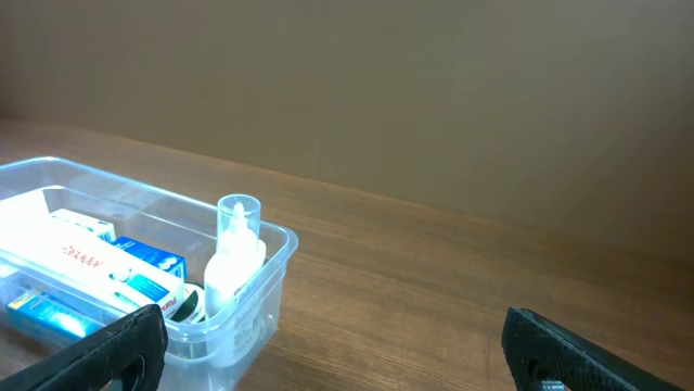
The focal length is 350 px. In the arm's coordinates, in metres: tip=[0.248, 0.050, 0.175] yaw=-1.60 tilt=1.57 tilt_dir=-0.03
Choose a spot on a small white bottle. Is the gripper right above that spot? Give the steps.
Small white bottle: at (234, 264)
Where the gripper would land: below the picture
Error right in the picture ~ -0.066 m
Error up in the picture ~ 0.129 m
Picture right, in the arm's axes = (cos(yaw), sin(yaw)) = (cos(-1.60), sin(-1.60)) = (-0.029, -1.000)
Picture up, in the arm's axes = (-sin(yaw), cos(yaw)) = (1.000, -0.029)
Move = error right * picture right + error up * picture up = -0.066 * (-0.029, -1.000) + 0.129 * (1.000, -0.029) = (0.131, 0.062) m
Target = tip + move = (0.248, 0.050) + (0.131, 0.062) = (0.379, 0.112) m
Distance to move = sqrt(0.131**2 + 0.062**2) = 0.145 m
Lined up (within 0.02 m)? 0.145 >= 0.02, so no
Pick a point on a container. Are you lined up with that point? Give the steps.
Container: at (165, 218)
Where the gripper would land: below the picture
Error right in the picture ~ -0.167 m
Error up in the picture ~ 0.239 m
Picture right, in the arm's axes = (cos(yaw), sin(yaw)) = (cos(-1.60), sin(-1.60)) = (-0.029, -1.000)
Picture up, in the arm's axes = (-sin(yaw), cos(yaw)) = (1.000, -0.029)
Move = error right * picture right + error up * picture up = -0.167 * (-0.029, -1.000) + 0.239 * (1.000, -0.029) = (0.244, 0.160) m
Target = tip + move = (0.248, 0.050) + (0.244, 0.160) = (0.492, 0.210) m
Distance to move = sqrt(0.244**2 + 0.160**2) = 0.292 m
Lined up (within 0.02 m)? 0.292 >= 0.02, so no
